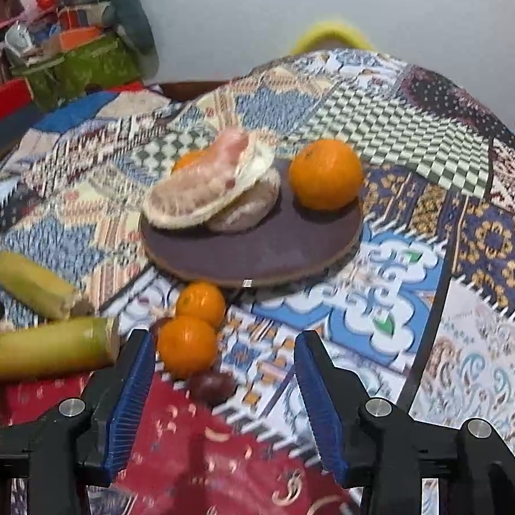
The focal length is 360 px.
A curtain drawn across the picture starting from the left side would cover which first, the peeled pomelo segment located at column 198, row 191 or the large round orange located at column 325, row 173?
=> The peeled pomelo segment.
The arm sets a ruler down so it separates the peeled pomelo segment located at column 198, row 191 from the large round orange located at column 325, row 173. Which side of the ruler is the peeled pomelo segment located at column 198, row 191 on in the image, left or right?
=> Left.
